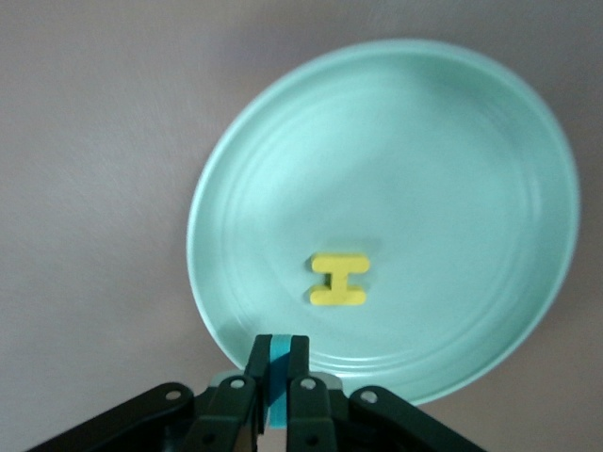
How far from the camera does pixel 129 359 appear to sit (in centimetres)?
22.6

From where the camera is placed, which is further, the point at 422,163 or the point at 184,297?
the point at 184,297

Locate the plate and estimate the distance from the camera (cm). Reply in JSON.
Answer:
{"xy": [423, 142], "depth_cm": 19.0}

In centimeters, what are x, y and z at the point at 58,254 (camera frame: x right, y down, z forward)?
(-13.5, 1.4, 20.0)

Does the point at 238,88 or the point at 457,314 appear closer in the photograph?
the point at 238,88

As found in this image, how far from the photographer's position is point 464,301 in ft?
0.724

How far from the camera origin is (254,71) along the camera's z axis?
0.579 ft

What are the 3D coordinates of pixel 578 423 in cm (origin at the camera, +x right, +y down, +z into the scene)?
(20.6, 14.5, 27.2)

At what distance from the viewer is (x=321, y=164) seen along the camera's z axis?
0.190m

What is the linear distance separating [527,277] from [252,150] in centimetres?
16.8

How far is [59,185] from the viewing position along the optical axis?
187 millimetres

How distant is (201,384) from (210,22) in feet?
0.690

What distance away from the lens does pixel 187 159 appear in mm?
188

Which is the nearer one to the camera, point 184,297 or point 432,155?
point 432,155

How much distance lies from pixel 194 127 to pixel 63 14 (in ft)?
0.238

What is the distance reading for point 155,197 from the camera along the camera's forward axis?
19.3 cm

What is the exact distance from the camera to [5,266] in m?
0.199

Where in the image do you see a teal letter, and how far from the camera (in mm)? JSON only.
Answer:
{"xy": [280, 377], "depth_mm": 137}

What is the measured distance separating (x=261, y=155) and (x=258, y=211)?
30 mm
